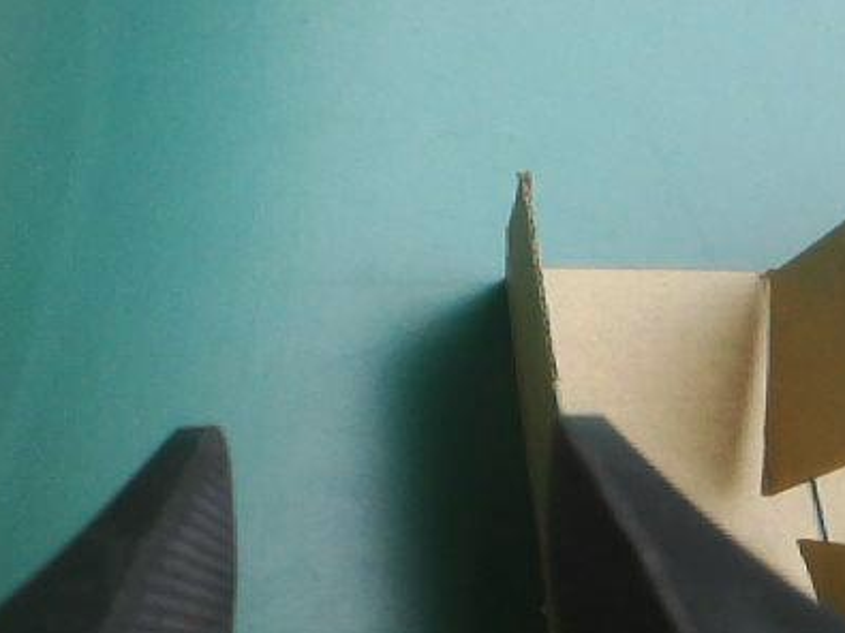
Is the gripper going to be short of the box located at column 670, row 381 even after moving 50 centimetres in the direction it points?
no
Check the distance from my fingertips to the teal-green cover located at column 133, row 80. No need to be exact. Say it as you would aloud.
twenty-nine centimetres
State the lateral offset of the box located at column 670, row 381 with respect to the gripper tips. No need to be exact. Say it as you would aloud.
right ten centimetres
